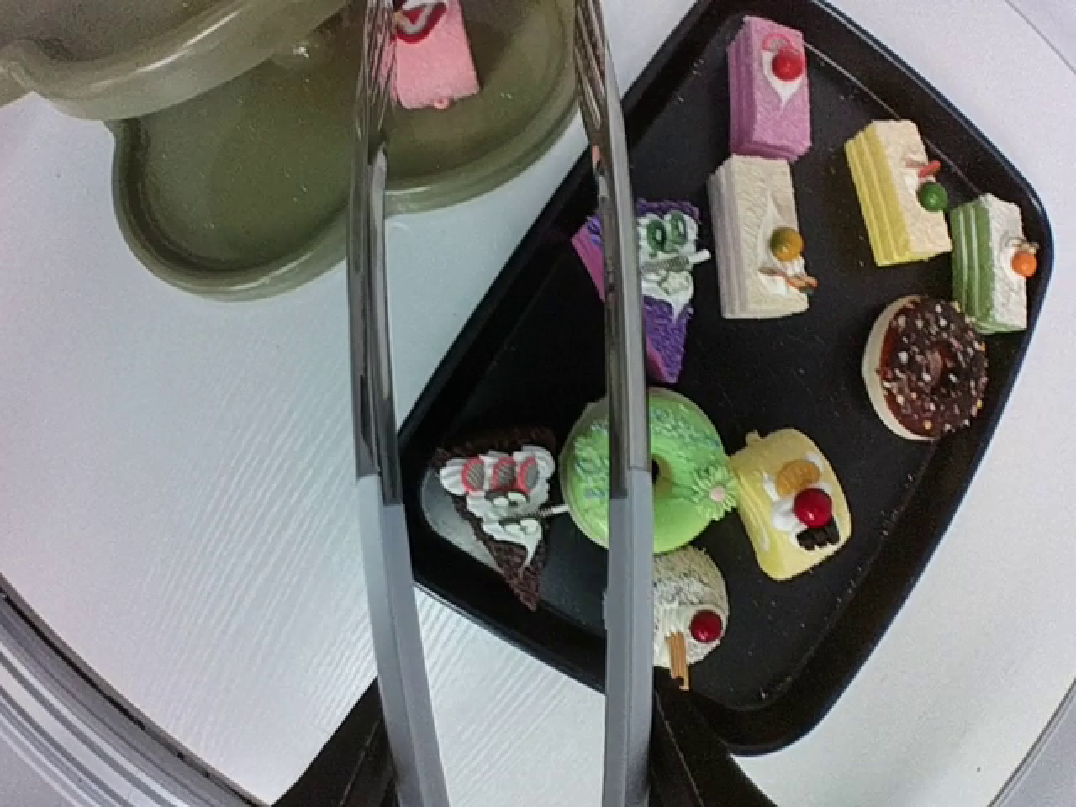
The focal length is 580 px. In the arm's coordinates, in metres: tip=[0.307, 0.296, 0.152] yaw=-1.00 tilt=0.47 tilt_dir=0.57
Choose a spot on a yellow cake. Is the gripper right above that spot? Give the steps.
Yellow cake: at (886, 152)
Where the gripper would land: (522, 545)
Error right in the picture ≈ 0.169 m
Error up in the picture ≈ 0.166 m
Picture right, in the arm's axes = (cos(yaw), sin(yaw)) = (cos(-1.00), sin(-1.00)) = (0.540, -0.841)
Picture up, in the arm's axes = (-sin(yaw), cos(yaw)) = (0.841, 0.540)
Move = error right × picture right + error up × picture up = 0.169 × (0.540, -0.841) + 0.166 × (0.841, 0.540) = (0.231, -0.052) m
Target = tip + move = (0.307, 0.296) + (0.231, -0.052) = (0.538, 0.244) m
Distance to move = √(0.231² + (-0.052)²) = 0.237 m
Lined up (within 0.02 m)? 0.237 ≥ 0.02, so no
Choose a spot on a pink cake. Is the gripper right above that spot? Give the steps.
Pink cake: at (767, 58)
Where the gripper would land: (522, 545)
Error right in the picture ≈ 0.109 m
Error up in the picture ≈ 0.202 m
Picture right, in the arm's axes = (cos(yaw), sin(yaw)) = (cos(-1.00), sin(-1.00)) = (0.540, -0.841)
Picture up, in the arm's axes = (-sin(yaw), cos(yaw)) = (0.841, 0.540)
Move = error right × picture right + error up × picture up = 0.109 × (0.540, -0.841) + 0.202 × (0.841, 0.540) = (0.229, 0.017) m
Target = tip + move = (0.307, 0.296) + (0.229, 0.017) = (0.536, 0.313) m
Distance to move = √(0.229² + 0.017²) = 0.230 m
Lined up (within 0.02 m)? 0.230 ≥ 0.02, so no
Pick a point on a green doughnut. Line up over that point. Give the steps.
Green doughnut: at (696, 483)
Where the gripper would land: (522, 545)
Error right in the picture ≈ 0.067 m
Error up in the picture ≈ 0.021 m
Picture right, in the arm's axes = (cos(yaw), sin(yaw)) = (cos(-1.00), sin(-1.00)) = (0.540, -0.841)
Picture up, in the arm's axes = (-sin(yaw), cos(yaw)) = (0.841, 0.540)
Move = error right × picture right + error up × picture up = 0.067 × (0.540, -0.841) + 0.021 × (0.841, 0.540) = (0.054, -0.045) m
Target = tip + move = (0.307, 0.296) + (0.054, -0.045) = (0.361, 0.251) m
Distance to move = √(0.054² + (-0.045)²) = 0.070 m
Already lined up (within 0.02 m)? 0.070 ≥ 0.02, so no
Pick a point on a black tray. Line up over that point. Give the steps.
Black tray: at (525, 362)
Where the gripper would land: (522, 545)
Error right in the picture ≈ 0.003 m
Error up in the picture ≈ 0.071 m
Picture right, in the arm's axes = (cos(yaw), sin(yaw)) = (cos(-1.00), sin(-1.00)) = (0.540, -0.841)
Picture up, in the arm's axes = (-sin(yaw), cos(yaw)) = (0.841, 0.540)
Move = error right × picture right + error up × picture up = 0.003 × (0.540, -0.841) + 0.071 × (0.841, 0.540) = (0.061, 0.036) m
Target = tip + move = (0.307, 0.296) + (0.061, 0.036) = (0.368, 0.332) m
Distance to move = √(0.061² + 0.036²) = 0.071 m
Already lined up (within 0.02 m)? 0.071 ≥ 0.02, so no
